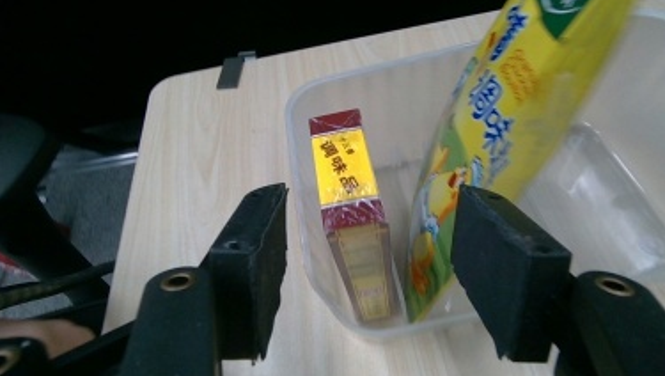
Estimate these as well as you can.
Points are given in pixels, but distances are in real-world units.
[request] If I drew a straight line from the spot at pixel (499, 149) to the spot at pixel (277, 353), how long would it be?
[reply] Around 7.0 inches.
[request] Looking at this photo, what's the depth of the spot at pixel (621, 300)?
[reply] Around 2.5 inches.
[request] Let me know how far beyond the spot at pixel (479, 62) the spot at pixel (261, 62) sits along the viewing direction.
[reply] Around 8.4 inches.
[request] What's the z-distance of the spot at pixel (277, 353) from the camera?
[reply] Around 9.5 inches.
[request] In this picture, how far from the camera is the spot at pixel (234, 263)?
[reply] Around 2.8 inches.
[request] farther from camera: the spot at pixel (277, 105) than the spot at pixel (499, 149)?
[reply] Yes.
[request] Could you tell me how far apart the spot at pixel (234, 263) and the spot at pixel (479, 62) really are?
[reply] Around 6.5 inches.
